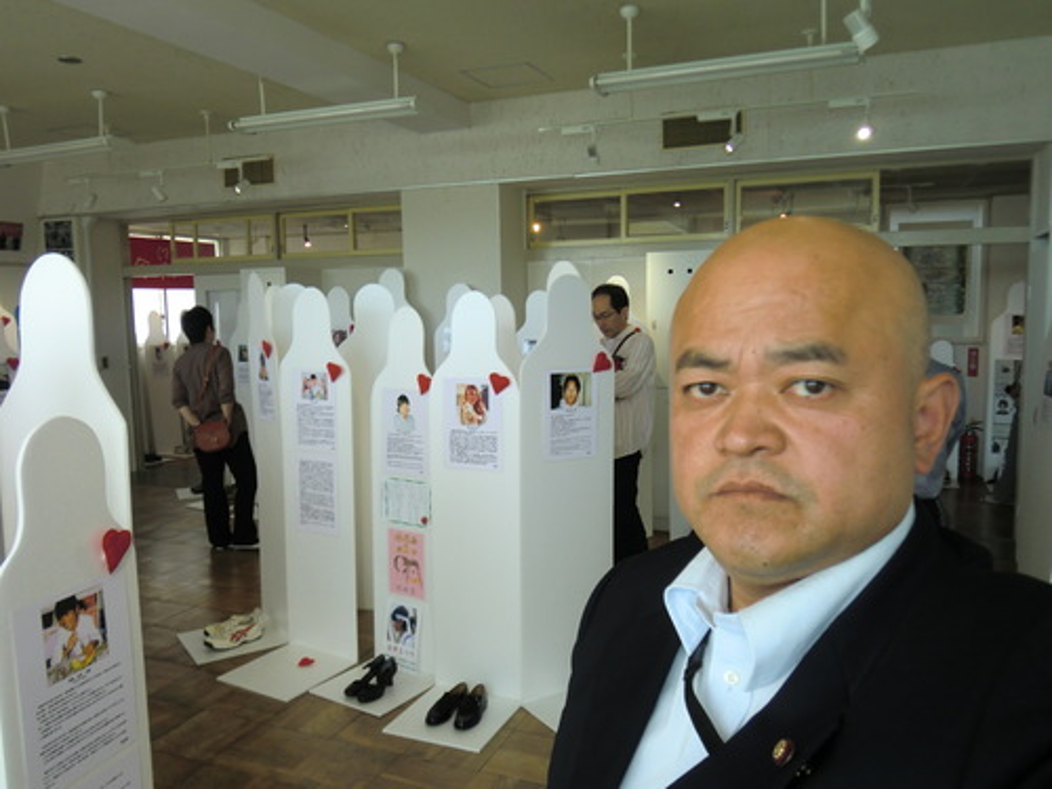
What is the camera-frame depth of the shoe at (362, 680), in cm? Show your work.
Edges: (383, 654), (347, 697)
Physical size across the view: about 23.1 cm
Apparent size = sqrt((383 - 347)^2 + (697 - 654)^2) = 56 px
Focal length: about 790 px
Distance = focal length * physical size / apparent size = 790 * 23.1 / 56 = 325.9 cm
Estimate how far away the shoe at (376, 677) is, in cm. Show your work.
Edges: (392, 656), (367, 703)
Physical size across the view: about 21.7 cm
Apparent size = sqrt((392 - 367)^2 + (703 - 656)^2) = 53 px
Distance = focal length * physical size / apparent size = 790 * 21.7 / 53 = 323.5 cm
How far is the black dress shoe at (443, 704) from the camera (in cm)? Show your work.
Edges: (466, 683), (426, 726)
Physical size across the view: about 22.6 cm
Apparent size = sqrt((466 - 426)^2 + (726 - 683)^2) = 59 px
Distance = focal length * physical size / apparent size = 790 * 22.6 / 59 = 302.6 cm
